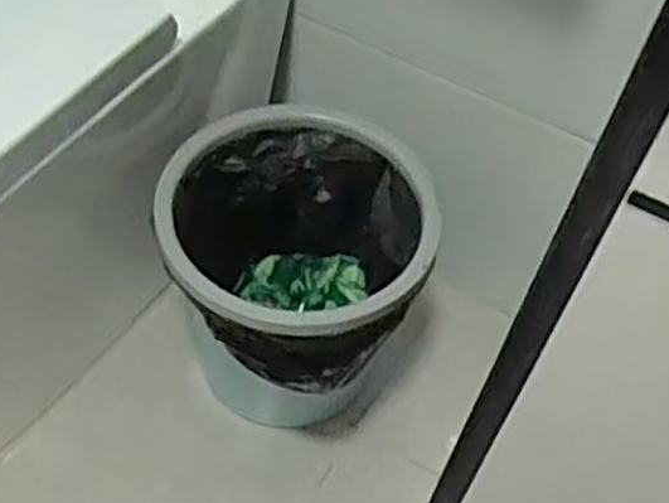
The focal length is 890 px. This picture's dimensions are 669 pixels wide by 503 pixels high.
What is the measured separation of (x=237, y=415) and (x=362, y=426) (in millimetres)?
146

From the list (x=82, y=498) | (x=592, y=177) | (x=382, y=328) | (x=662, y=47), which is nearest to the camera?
(x=662, y=47)

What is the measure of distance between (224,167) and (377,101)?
25.0 centimetres

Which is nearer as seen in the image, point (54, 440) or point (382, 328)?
point (382, 328)

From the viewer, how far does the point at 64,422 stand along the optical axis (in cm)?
98.0

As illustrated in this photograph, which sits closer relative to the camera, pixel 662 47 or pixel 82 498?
pixel 662 47

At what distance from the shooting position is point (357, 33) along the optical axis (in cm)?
101.4

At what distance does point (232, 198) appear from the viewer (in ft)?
2.996

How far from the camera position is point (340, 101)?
107.5cm

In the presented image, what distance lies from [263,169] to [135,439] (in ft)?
1.071

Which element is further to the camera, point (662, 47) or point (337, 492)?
point (337, 492)

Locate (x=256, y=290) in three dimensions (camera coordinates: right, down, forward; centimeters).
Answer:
(-9.0, 4.5, 102.1)

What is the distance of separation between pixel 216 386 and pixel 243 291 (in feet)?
0.368

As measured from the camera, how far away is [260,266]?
102.2cm

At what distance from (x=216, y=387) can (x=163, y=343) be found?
88mm

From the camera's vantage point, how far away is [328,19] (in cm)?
100.8

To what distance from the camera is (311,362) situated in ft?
2.673

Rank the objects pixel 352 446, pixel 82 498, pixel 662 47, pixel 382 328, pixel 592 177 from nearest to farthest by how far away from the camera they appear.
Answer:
pixel 662 47 → pixel 592 177 → pixel 382 328 → pixel 82 498 → pixel 352 446

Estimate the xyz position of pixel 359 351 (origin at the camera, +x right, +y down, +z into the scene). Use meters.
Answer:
(0.023, 0.093, 0.834)

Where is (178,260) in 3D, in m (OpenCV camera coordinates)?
(-0.147, 0.008, 0.824)

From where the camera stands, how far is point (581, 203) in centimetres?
34.9

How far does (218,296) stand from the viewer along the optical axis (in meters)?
0.800

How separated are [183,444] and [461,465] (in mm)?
496
